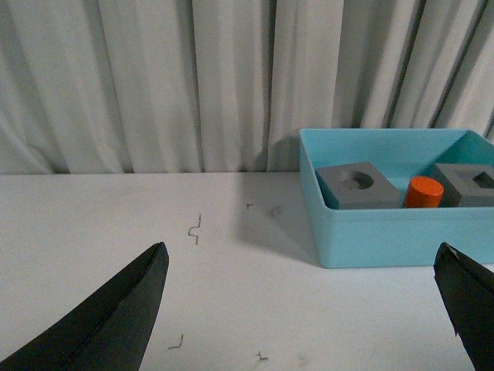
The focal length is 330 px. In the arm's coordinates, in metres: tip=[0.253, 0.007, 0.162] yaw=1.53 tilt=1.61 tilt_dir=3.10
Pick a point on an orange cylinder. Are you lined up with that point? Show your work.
Orange cylinder: pixel (425, 190)
Going straight down, the gripper lands: below the picture
Gap right in the picture ≈ 0.210 m
Gap up in the picture ≈ 0.296 m
Picture right, in the arm's axes = (cos(yaw), sin(yaw)) = (cos(1.53), sin(1.53)) = (0.041, 0.999)
Picture up, in the arm's axes = (-sin(yaw), cos(yaw)) = (-0.999, 0.041)
Move = gap right × picture right + gap up × picture up = 0.210 × (0.041, 0.999) + 0.296 × (-0.999, 0.041) = (-0.287, 0.222) m
New position = tip + move = (0.253, 0.007) + (-0.287, 0.222) = (-0.034, 0.229) m
Length of the move = √((-0.287)² + 0.222²) = 0.363 m
Lined up (within 0.02 m)? 0.363 ≥ 0.02, so no
